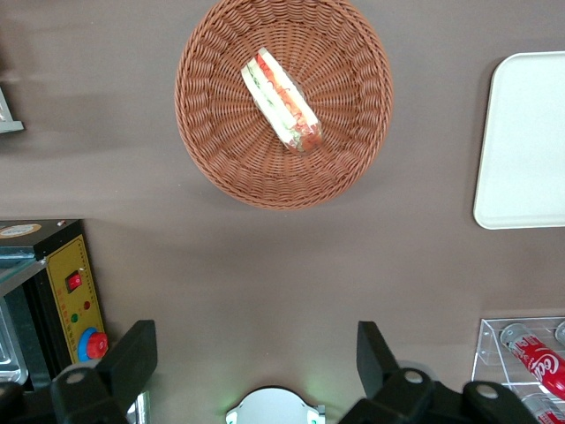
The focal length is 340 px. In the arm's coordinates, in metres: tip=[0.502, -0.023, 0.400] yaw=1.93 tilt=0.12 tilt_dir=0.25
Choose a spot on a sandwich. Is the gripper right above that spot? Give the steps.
Sandwich: at (282, 99)
Where the gripper would land: (278, 179)
Offset right in the image ≈ 0.008 m
Offset up in the image ≈ 0.116 m
Image right, in the arm's axes = (cos(yaw), sin(yaw)) = (cos(1.93), sin(1.93)) = (-0.352, 0.936)
Image up, in the arm's axes = (-sin(yaw), cos(yaw)) = (-0.936, -0.352)
Move = offset right × image right + offset up × image up = 0.008 × (-0.352, 0.936) + 0.116 × (-0.936, -0.352) = (-0.111, -0.033) m
New position = tip + move = (0.502, -0.023) + (-0.111, -0.033) = (0.391, -0.056) m
Distance to move = √((-0.111)² + (-0.033)²) = 0.116 m
Lined up (within 0.02 m)? 0.116 ≥ 0.02, so no
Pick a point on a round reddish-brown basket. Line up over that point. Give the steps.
Round reddish-brown basket: at (211, 149)
Where the gripper would land: (278, 179)
Offset right in the image ≈ -0.099 m
Offset up in the image ≈ 0.049 m
Image right, in the arm's axes = (cos(yaw), sin(yaw)) = (cos(1.93), sin(1.93)) = (-0.352, 0.936)
Image up, in the arm's axes = (-sin(yaw), cos(yaw)) = (-0.936, -0.352)
Move = offset right × image right + offset up × image up = -0.099 × (-0.352, 0.936) + 0.049 × (-0.936, -0.352) = (-0.011, -0.110) m
New position = tip + move = (0.502, -0.023) + (-0.011, -0.110) = (0.491, -0.133) m
Distance to move = √((-0.011)² + (-0.110)²) = 0.111 m
Lined up before the move (within 0.02 m)? 0.111 ≥ 0.02, so no
